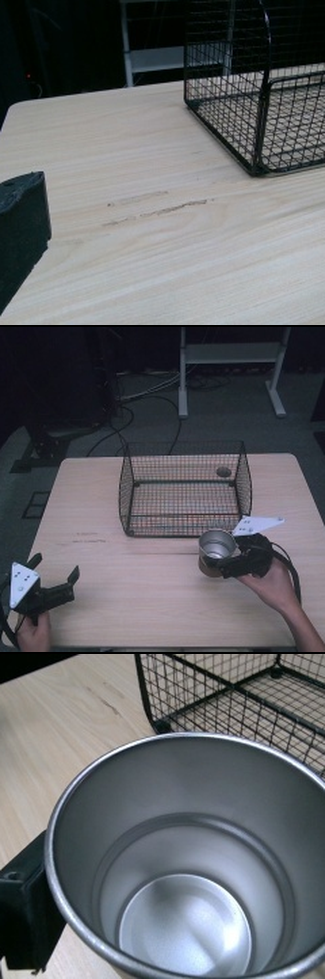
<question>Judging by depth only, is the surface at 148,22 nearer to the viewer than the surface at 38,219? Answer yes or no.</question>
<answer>no</answer>
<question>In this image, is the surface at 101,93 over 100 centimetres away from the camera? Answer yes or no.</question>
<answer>no</answer>
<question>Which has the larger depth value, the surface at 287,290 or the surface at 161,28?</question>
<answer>the surface at 161,28</answer>
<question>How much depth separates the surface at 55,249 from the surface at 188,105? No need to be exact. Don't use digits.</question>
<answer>twenty-one centimetres</answer>
